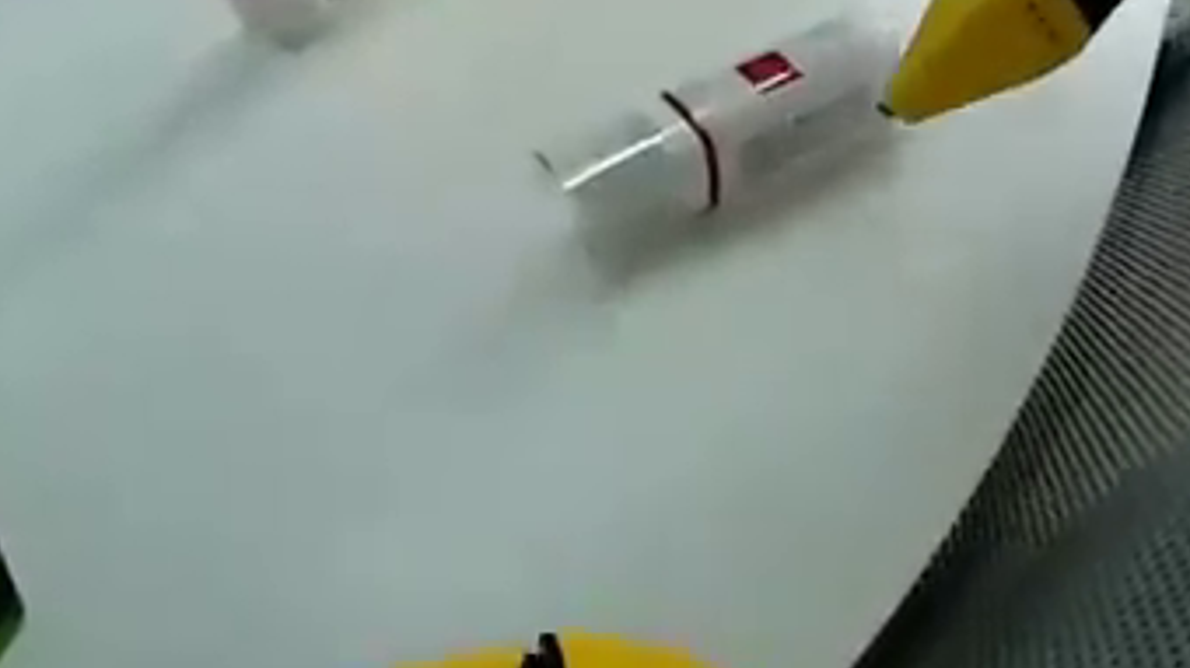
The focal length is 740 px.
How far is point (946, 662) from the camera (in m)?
0.124
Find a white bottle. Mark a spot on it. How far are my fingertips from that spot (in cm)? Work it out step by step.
Where the fingertips would meet: at (505, 583), depth ≈ 12.4 cm
White bottle: at (705, 141), depth ≈ 18.6 cm
Forward = object depth - fingertip depth = 18.6 - 12.4 = 6.2 cm
Right of the fingertips ≈ 5.1 cm
Down from the fingertips ≈ -9.1 cm
Straight-line distance = √(forward² + right² + down²) = √(6.2² + 5.1² + (-9.1)²) = 12.1 cm
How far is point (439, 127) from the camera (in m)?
0.254
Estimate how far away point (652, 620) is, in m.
0.146
